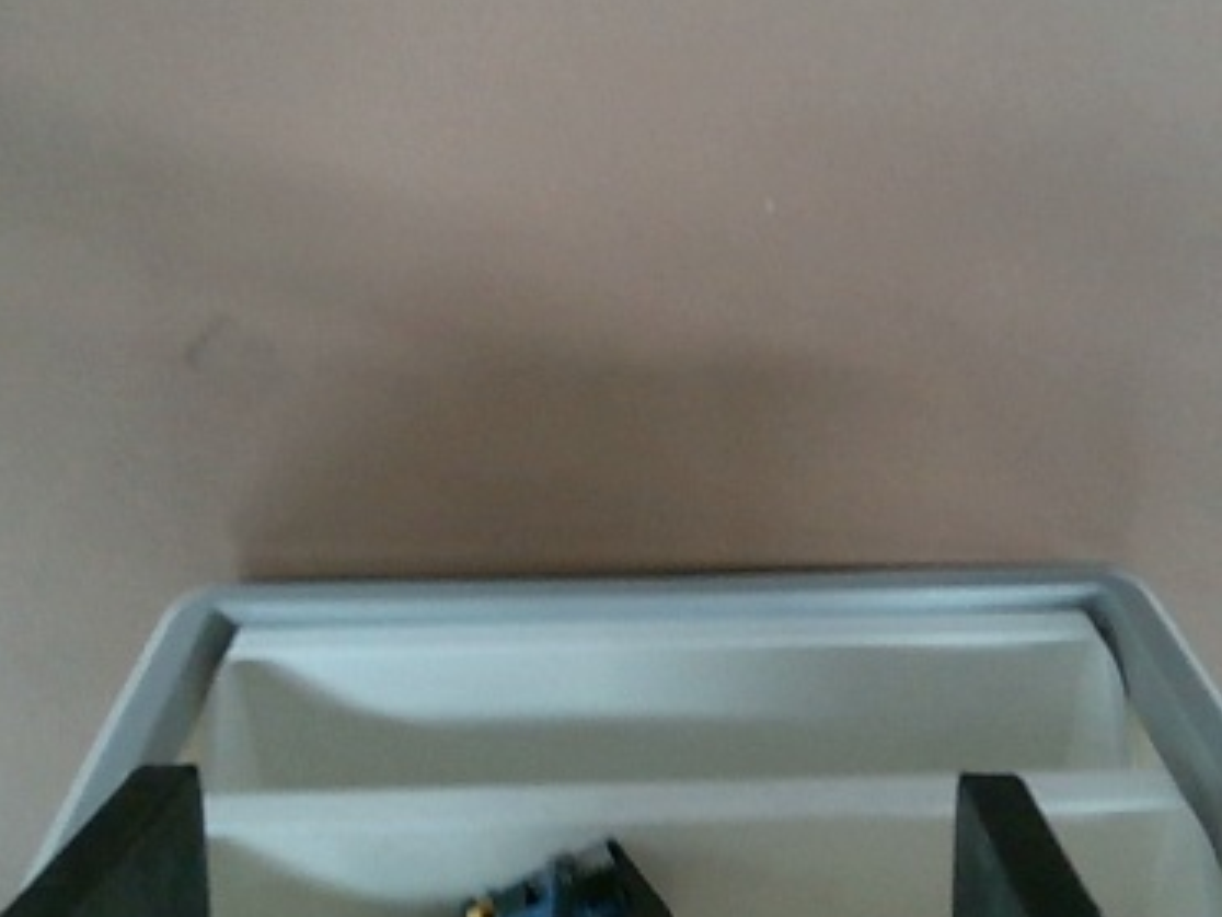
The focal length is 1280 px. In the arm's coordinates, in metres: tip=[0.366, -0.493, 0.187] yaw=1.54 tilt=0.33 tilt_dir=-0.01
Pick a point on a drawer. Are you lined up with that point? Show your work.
Drawer: pixel (688, 714)
Going straight down, the gripper lands at: (614, 295)
Offset right in the image ~ 0.018 m
Offset up in the image ~ -0.124 m
Image right, in the arm's axes = (cos(yaw), sin(yaw)) = (cos(1.54), sin(1.54)) = (0.031, 1.000)
Image up, in the arm's axes = (-sin(yaw), cos(yaw)) = (-1.000, 0.031)
Move = offset right * image right + offset up * image up = 0.018 * (0.031, 1.000) + (-0.124) * (-1.000, 0.031) = (0.125, 0.014) m
Target = tip + move = (0.366, -0.493) + (0.125, 0.014) = (0.491, -0.479) m
Distance to move = sqrt(0.125**2 + 0.014**2) = 0.126 m
Lined up (within 0.02 m)? 0.126 >= 0.02, so no
